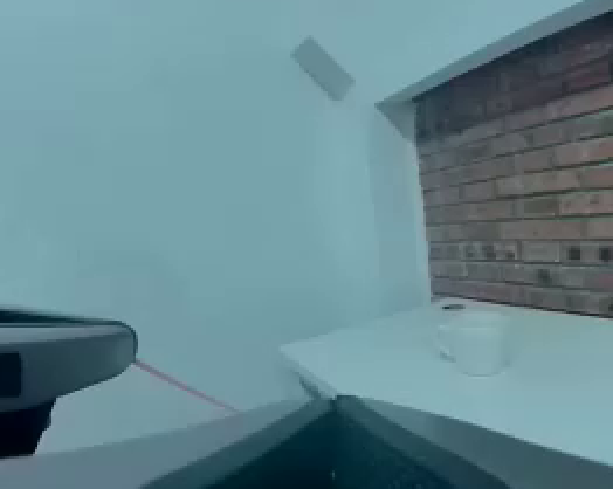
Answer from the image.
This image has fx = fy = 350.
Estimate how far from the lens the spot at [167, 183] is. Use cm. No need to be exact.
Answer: Approx. 98 centimeters
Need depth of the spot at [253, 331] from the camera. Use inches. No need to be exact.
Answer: Approx. 42 inches
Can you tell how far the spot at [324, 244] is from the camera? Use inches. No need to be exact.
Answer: Approx. 46 inches
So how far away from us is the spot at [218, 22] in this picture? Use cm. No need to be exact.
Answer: Approx. 103 centimeters
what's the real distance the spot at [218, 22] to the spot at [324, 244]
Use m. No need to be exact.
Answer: Approx. 0.82 meters
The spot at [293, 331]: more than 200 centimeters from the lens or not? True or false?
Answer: False
